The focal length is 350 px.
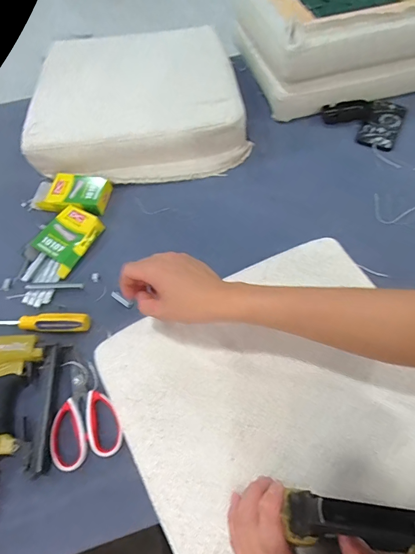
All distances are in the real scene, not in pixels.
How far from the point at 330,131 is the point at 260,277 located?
0.48 meters

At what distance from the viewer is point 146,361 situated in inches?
18.38

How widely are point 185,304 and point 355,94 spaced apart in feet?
2.47

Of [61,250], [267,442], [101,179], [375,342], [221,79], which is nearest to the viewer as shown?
[375,342]

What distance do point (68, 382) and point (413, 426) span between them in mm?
482

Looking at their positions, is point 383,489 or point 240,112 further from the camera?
point 240,112

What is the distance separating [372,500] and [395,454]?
2.32 inches

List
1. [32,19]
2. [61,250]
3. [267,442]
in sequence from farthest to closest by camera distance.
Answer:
[32,19]
[61,250]
[267,442]

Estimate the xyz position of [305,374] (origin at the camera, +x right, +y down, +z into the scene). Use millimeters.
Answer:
(127, 126, 450)

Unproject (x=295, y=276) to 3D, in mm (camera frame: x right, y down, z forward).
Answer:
(132, 0, 520)

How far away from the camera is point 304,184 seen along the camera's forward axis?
712 millimetres

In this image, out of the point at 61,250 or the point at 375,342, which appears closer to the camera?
the point at 375,342

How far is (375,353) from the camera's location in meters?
0.36

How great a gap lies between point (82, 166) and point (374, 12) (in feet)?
2.32

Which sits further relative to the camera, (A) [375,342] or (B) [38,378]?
(B) [38,378]

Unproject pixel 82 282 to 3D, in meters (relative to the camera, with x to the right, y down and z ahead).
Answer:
(-0.226, 0.010, 0.625)

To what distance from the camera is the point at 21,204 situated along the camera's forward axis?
0.74 m

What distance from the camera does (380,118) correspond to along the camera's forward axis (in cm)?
81.3

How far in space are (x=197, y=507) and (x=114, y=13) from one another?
1882 millimetres

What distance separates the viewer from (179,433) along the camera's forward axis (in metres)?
0.42

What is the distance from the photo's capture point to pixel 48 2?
1.59 m

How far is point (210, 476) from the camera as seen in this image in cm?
40.0

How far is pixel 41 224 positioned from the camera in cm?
71.5
